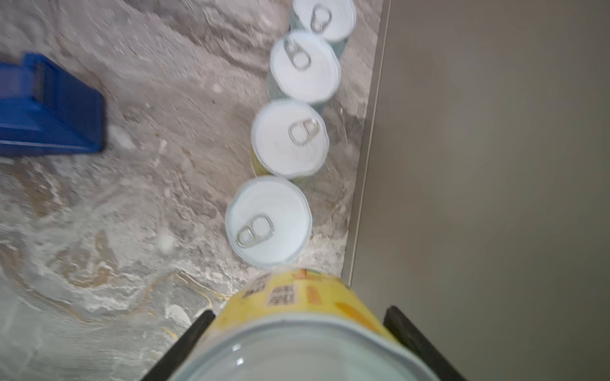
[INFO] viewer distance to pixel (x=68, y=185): 20.7 centimeters
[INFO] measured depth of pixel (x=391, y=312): 8.8 centimeters
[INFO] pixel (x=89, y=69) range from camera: 23.0 centimeters
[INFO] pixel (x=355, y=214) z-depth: 27.0 centimeters
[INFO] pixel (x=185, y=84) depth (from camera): 25.3 centimeters
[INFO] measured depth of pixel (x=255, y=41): 28.6 centimeters
